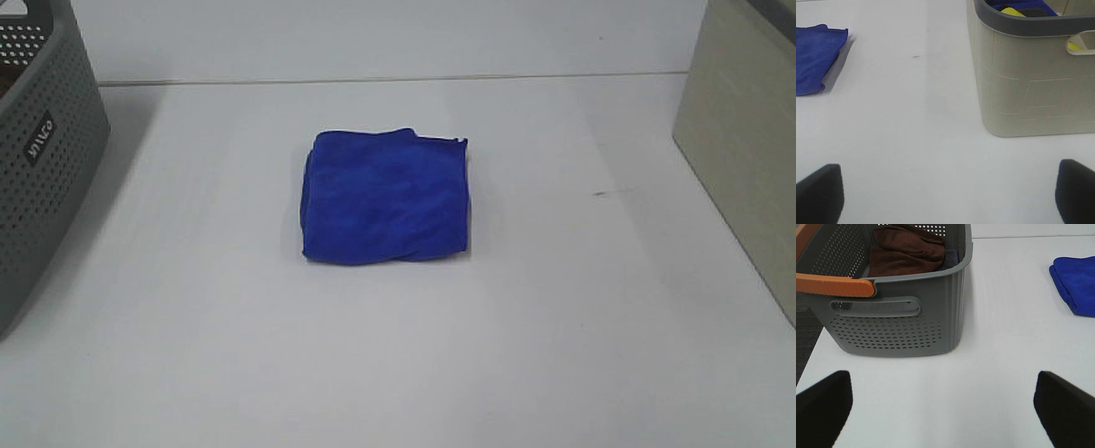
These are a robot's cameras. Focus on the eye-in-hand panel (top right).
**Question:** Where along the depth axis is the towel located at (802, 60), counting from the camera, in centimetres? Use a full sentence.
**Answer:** The towel located at (802, 60) appears at a camera distance of 54.9 cm.

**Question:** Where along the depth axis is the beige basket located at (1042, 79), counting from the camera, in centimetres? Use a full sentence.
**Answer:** The beige basket located at (1042, 79) appears at a camera distance of 31.4 cm.

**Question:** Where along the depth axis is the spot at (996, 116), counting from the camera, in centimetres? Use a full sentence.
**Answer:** The spot at (996, 116) appears at a camera distance of 38.9 cm.

